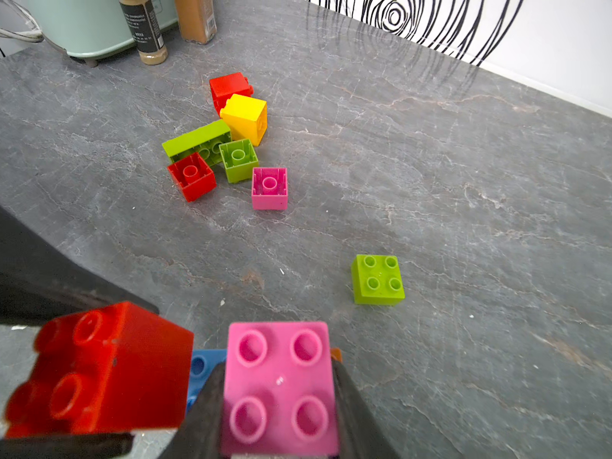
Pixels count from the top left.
- From the camera, how far is the spot at (416, 399)? Tell me briefly.
- About 182 millimetres.
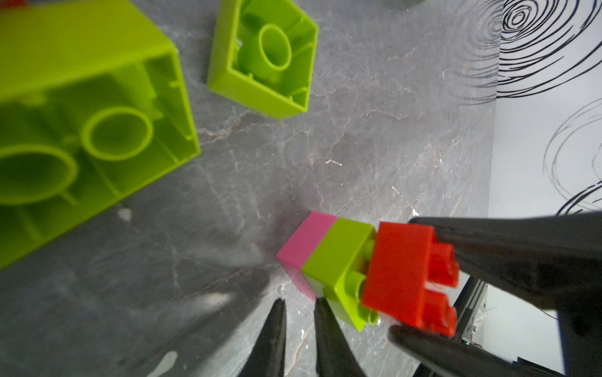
- From the camera, how far is the spot at (308, 153)? Tell me briefly.
- About 114 millimetres.
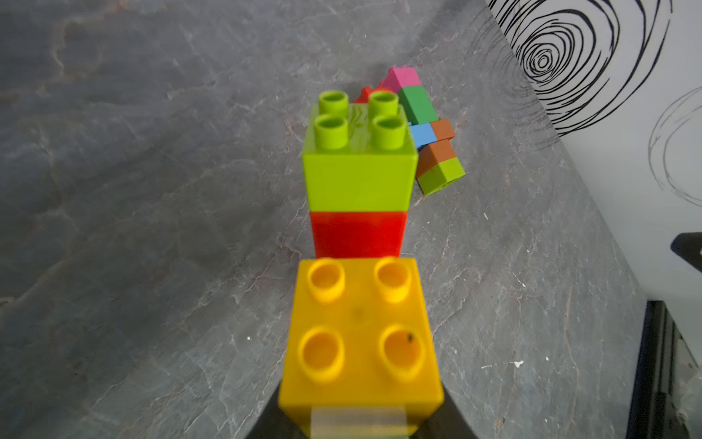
- From the camera, how far is the spot at (551, 140)? Tell me briefly.
- About 473 millimetres.
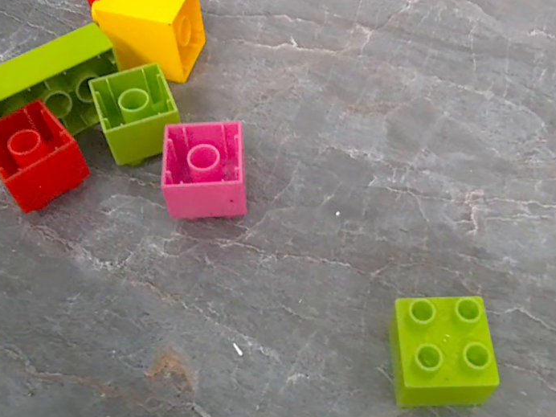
- From the camera, how far is the spot at (339, 34)? Tell me briefly.
- About 305 millimetres.
